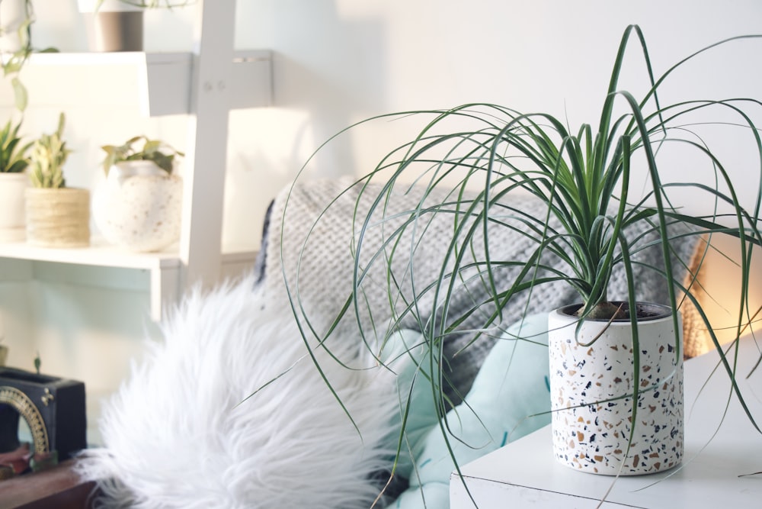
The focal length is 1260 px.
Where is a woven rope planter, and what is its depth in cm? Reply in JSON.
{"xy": [58, 217], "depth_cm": 227.0}
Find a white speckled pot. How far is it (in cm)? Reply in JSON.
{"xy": [611, 393], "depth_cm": 129.5}
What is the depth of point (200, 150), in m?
2.167
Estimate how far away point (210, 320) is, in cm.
185.0
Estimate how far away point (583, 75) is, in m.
1.982
